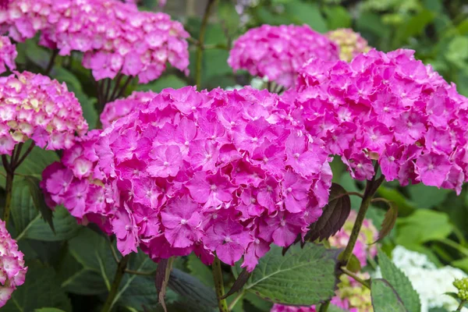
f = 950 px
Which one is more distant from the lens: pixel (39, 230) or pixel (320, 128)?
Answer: Between pixel (39, 230) and pixel (320, 128), the object deeper in the scene is pixel (39, 230).
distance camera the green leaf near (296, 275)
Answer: From the lens, the green leaf near (296, 275) is about 27.3 inches away.
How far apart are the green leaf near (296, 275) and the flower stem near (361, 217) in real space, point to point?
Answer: The distance separating the green leaf near (296, 275) and the flower stem near (361, 217) is roughly 2.6 inches.
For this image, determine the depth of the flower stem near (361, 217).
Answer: The flower stem near (361, 217) sits 26.6 inches from the camera.
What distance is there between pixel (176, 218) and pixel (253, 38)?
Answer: The estimated distance from pixel (253, 38) to pixel (176, 218) is 14.3 inches.
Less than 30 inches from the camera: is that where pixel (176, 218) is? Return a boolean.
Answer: True
